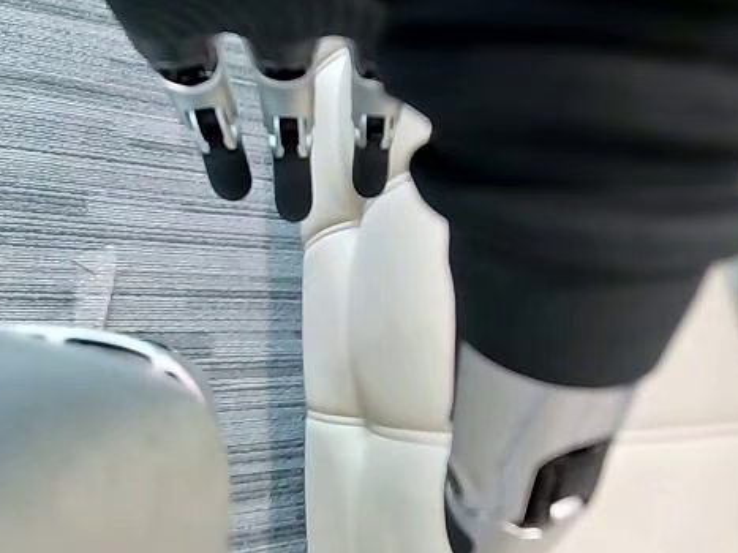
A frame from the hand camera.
Checking the spot at pixel (602, 433) against the spot at pixel (84, 381), the one with less depth is the spot at pixel (602, 433).
Checking the spot at pixel (561, 231) against the spot at pixel (60, 187), the one with less depth is the spot at pixel (561, 231).
Checking the spot at pixel (296, 78) against the spot at pixel (508, 253), the one with less depth is the spot at pixel (508, 253).
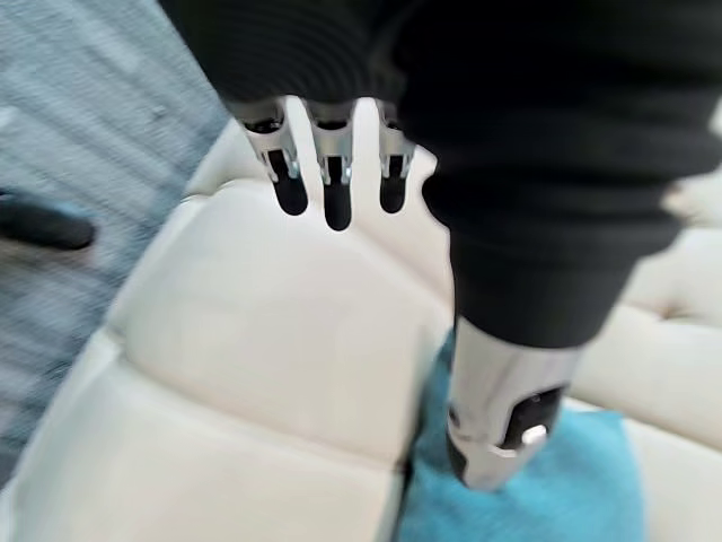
Checking the spot at pixel (493, 416) against the spot at pixel (80, 123), the one with less depth is the spot at pixel (493, 416).
Checking the spot at pixel (202, 315) against the spot at pixel (26, 417), the one with less depth is the spot at pixel (202, 315).
Checking the spot at pixel (119, 461) against the spot at pixel (527, 206), the one with less depth is the spot at pixel (527, 206).
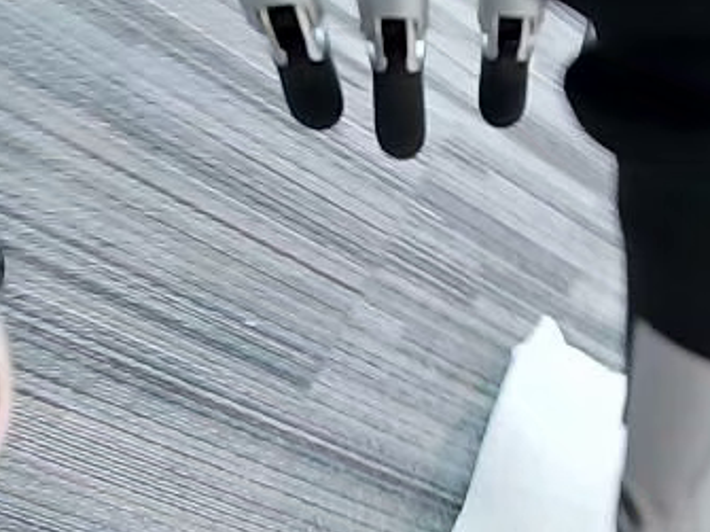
Checking the spot at pixel (456, 83) against the spot at pixel (675, 295), the one with less depth is the spot at pixel (675, 295).
